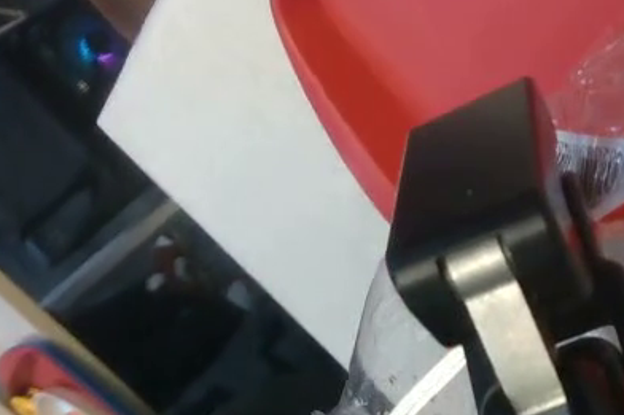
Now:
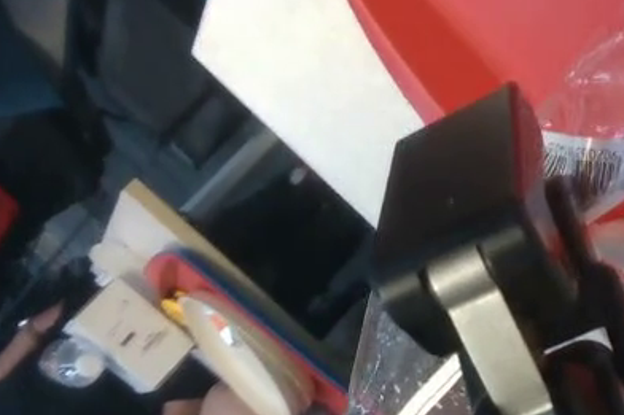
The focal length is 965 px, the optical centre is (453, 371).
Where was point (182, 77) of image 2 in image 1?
[53, 168]
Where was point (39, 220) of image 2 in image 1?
out of view
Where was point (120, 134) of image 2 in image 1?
out of view
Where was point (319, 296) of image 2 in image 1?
[175, 404]
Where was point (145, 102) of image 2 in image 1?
[3, 196]
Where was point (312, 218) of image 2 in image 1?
[170, 325]
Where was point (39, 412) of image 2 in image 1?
out of view
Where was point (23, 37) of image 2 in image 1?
out of view
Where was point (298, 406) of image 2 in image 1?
out of view
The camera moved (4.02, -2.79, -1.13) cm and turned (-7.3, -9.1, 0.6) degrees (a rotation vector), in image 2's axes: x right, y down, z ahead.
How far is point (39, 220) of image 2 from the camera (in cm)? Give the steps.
In image 1: out of view, so can't triangulate
Depth ≈ 244.9 cm
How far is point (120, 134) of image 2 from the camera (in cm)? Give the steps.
In image 1: out of view, so can't triangulate
Depth ≈ 291.0 cm
